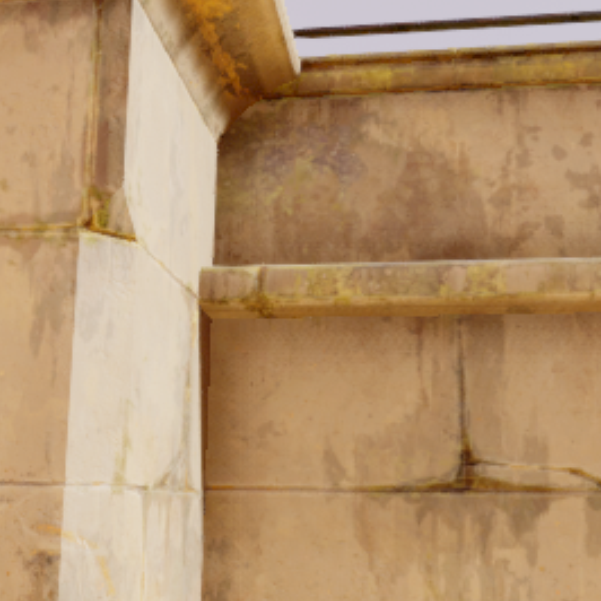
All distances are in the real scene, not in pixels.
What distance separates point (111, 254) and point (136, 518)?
56 cm

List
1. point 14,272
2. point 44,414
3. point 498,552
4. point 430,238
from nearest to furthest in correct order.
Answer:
point 44,414
point 14,272
point 498,552
point 430,238

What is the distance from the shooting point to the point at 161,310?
175cm

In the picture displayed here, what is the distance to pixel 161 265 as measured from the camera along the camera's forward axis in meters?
1.76

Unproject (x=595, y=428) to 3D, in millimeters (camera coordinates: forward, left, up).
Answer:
(1886, -800, -351)

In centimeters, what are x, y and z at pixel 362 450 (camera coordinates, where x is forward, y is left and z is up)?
(197, -18, -43)

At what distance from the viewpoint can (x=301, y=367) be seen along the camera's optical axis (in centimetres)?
207

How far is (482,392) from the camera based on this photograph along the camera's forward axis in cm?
196

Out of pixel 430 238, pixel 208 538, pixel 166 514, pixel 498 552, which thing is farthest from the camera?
pixel 430 238

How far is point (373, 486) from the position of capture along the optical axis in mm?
1935

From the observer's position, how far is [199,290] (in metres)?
2.05

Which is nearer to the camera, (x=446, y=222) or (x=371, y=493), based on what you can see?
(x=371, y=493)

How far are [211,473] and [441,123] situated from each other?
122cm

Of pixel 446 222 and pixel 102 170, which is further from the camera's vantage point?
pixel 446 222

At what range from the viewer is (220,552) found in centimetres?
195

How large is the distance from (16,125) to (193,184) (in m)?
0.51

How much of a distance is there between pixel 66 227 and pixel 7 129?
261mm

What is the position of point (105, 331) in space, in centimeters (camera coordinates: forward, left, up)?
(153, 40, -7)

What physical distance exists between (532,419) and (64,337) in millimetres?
1212

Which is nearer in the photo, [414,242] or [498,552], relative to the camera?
[498,552]

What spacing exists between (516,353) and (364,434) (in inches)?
18.8

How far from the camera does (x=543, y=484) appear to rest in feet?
6.11

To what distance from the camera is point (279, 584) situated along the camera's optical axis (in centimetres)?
190
